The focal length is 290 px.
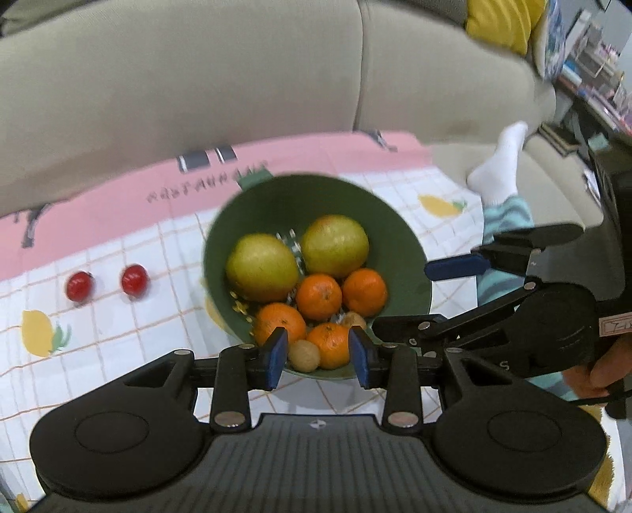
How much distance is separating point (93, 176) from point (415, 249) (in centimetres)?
44.0

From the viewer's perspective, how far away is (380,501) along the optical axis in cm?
3.8

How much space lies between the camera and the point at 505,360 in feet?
0.338

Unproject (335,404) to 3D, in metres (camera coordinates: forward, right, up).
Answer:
(0.254, 0.017, -0.134)

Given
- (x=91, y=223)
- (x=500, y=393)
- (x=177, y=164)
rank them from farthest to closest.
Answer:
(x=177, y=164), (x=91, y=223), (x=500, y=393)

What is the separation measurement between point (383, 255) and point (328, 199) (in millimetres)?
81

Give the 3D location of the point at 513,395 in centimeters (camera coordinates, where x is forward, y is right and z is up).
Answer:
(6.0, 5.3, -3.6)

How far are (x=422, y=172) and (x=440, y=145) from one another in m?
0.173

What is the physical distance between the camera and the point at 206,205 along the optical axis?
1.109 ft

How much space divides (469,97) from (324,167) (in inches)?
18.12

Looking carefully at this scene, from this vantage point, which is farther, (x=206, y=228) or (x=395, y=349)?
(x=206, y=228)

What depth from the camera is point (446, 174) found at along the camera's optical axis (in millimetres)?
519

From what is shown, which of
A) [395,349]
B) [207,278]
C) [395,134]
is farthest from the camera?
[395,134]

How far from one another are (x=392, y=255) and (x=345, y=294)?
0.205ft

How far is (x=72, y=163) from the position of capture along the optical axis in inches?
11.58

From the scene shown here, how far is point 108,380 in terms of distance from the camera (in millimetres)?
210

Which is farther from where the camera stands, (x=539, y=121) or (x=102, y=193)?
(x=539, y=121)

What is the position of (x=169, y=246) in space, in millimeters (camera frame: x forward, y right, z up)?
(296, -163, 17)

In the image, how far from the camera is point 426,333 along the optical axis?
15.2cm

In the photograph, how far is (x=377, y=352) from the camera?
105 mm

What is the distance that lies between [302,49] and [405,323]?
41.8 centimetres

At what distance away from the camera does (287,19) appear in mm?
326

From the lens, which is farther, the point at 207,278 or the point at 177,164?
the point at 177,164
